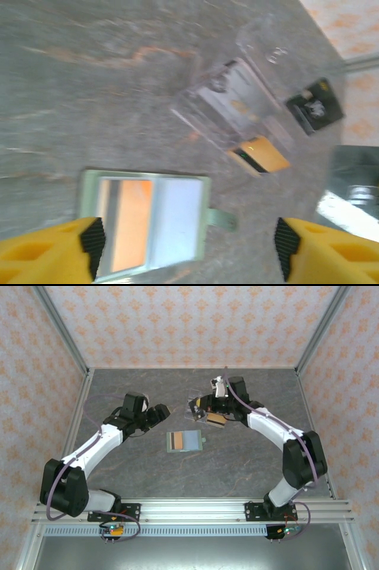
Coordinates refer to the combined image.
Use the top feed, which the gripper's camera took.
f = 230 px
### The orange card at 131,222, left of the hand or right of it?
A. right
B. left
B.

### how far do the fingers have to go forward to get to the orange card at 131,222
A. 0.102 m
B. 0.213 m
A.

